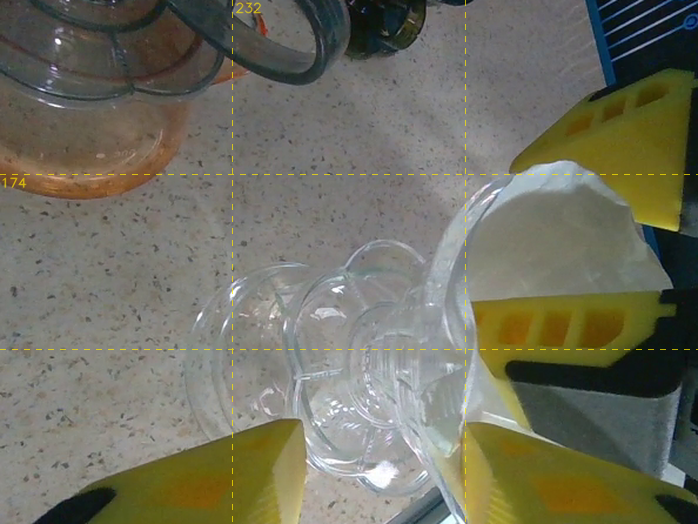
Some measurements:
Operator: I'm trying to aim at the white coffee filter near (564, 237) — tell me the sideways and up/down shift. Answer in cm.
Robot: right: 5.4, up: 2.1
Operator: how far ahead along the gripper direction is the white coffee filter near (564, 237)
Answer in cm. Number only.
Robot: 6.0
